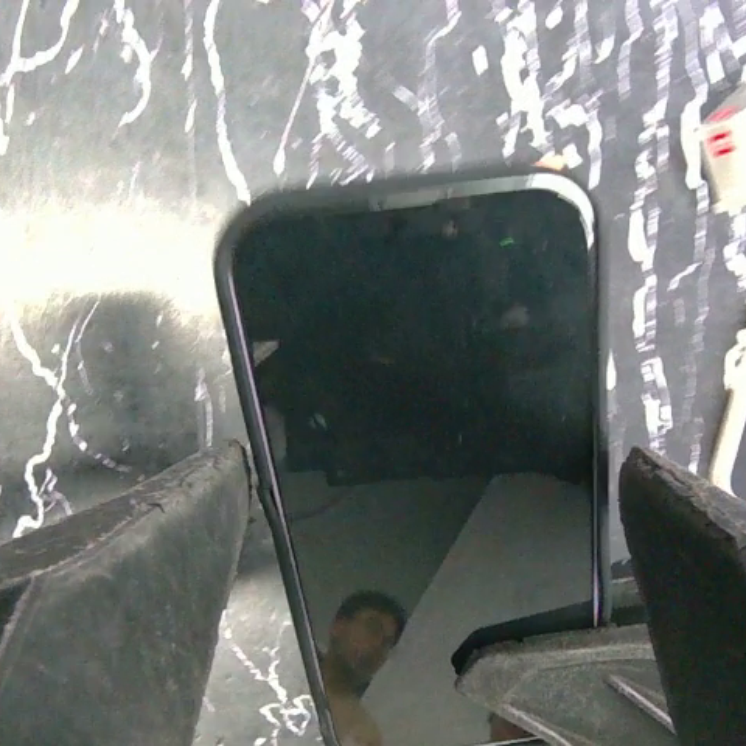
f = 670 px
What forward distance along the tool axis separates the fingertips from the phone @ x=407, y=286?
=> About 1.1 centimeters, forward only.
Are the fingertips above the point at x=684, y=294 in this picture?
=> No.
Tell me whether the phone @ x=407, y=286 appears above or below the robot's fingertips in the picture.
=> In the picture, the phone @ x=407, y=286 is above the robot's fingertips.
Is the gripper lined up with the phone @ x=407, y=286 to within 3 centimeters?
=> No.
